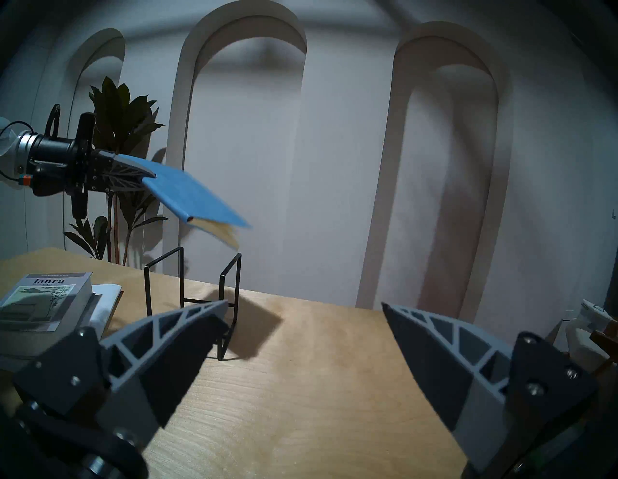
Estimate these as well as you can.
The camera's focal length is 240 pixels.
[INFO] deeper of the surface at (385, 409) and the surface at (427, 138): the surface at (427, 138)
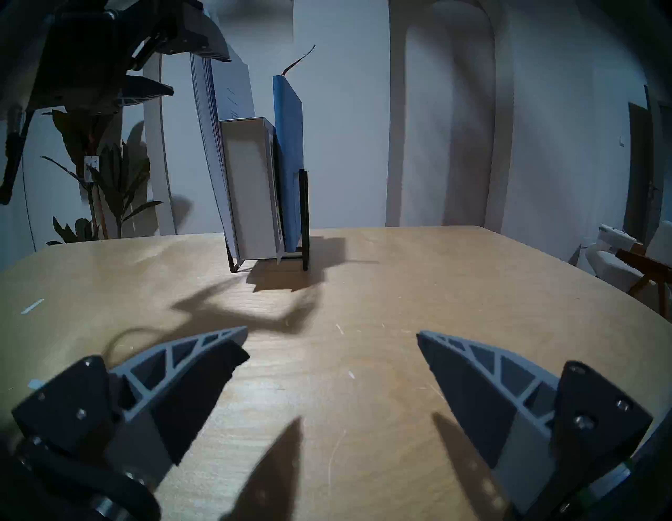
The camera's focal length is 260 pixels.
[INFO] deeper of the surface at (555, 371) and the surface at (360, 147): the surface at (360, 147)
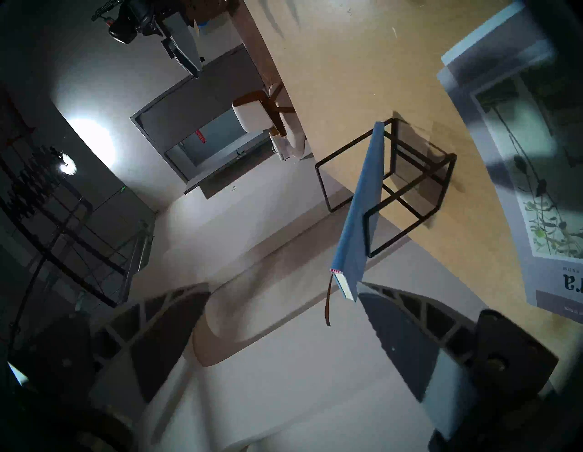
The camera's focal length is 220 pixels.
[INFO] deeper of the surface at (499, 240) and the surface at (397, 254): the surface at (397, 254)
